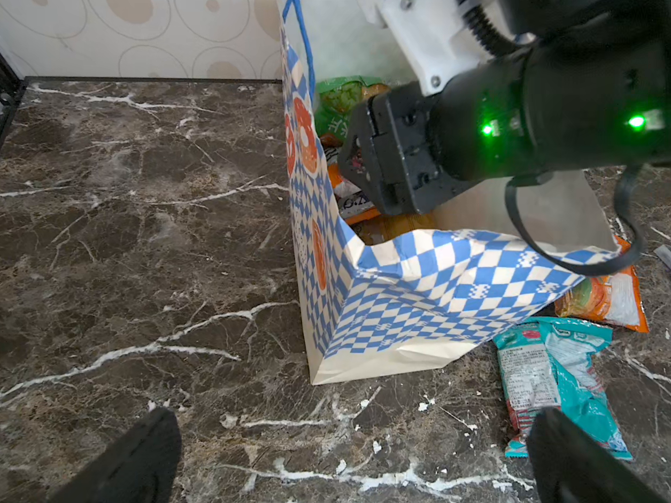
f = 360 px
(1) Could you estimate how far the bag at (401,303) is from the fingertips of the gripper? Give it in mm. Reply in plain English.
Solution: The distance separating the bag at (401,303) from the fingertips is 116 mm.
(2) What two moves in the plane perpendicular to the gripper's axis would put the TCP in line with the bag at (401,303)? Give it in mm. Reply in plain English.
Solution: To center the bag at (401,303) on the tool axis, the gripper moves 28 mm to the right and 44 mm down.
